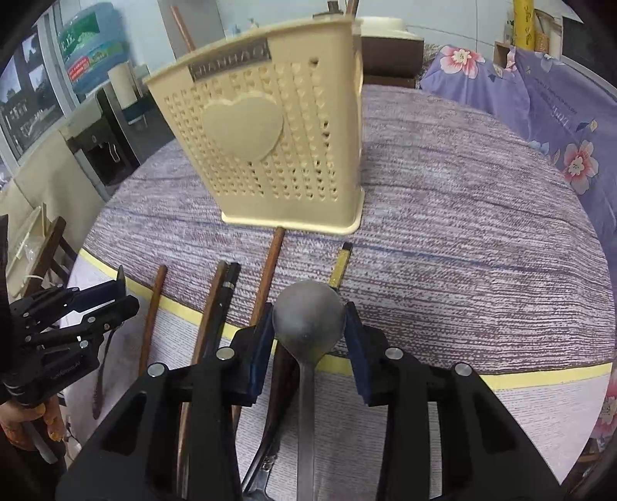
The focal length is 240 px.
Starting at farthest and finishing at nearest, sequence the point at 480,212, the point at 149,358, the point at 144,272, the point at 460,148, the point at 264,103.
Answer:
the point at 460,148
the point at 144,272
the point at 480,212
the point at 149,358
the point at 264,103

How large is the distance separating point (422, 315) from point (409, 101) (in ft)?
1.303

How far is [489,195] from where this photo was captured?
7.42 inches

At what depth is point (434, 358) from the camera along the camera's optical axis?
4.80 inches

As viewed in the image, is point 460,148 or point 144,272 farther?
point 460,148

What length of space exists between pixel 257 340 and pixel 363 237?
12.6 cm

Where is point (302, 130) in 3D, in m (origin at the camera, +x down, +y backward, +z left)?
(-0.067, -0.122, 0.004)

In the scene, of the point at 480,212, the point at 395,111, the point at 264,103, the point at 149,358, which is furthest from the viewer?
the point at 395,111

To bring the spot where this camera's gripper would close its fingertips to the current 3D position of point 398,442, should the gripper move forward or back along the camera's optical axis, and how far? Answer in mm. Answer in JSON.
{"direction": "back", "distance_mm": 89}

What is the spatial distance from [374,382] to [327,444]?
0.079 m

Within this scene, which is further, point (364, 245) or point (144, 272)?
point (144, 272)

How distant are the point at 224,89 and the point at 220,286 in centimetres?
14.1

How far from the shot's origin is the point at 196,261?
0.657 ft

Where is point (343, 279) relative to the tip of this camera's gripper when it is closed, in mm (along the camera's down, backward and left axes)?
(-14, -38, -23)

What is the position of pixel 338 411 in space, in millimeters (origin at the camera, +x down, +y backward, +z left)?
(95, -115, -17)

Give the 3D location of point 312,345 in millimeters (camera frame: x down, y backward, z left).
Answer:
(46, -106, -2)

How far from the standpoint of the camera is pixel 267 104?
11.1 cm

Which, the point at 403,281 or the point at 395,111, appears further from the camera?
the point at 395,111

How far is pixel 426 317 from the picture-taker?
0.457 feet

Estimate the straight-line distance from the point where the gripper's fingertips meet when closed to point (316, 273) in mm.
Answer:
49

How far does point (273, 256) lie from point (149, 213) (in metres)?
0.211

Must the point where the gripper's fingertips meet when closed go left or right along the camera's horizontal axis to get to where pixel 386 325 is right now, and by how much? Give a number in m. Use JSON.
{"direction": "right", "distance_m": 0.049}

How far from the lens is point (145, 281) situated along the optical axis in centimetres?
19.6

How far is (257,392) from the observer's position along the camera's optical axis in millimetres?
69

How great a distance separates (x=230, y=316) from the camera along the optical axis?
16.3 centimetres

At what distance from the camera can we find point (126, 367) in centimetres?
14.3
